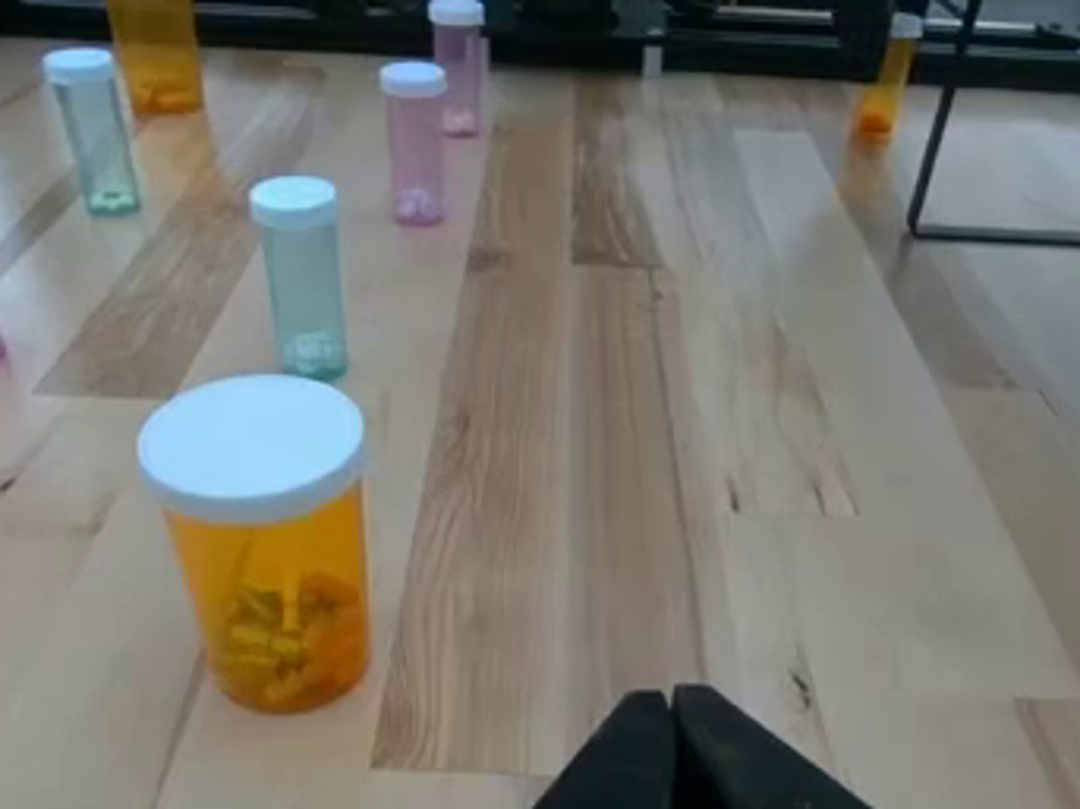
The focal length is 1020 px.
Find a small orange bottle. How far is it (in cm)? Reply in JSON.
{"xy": [256, 442], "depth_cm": 20.6}
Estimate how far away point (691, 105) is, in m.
0.600
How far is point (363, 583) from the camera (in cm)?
23.2
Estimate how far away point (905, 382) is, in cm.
37.0
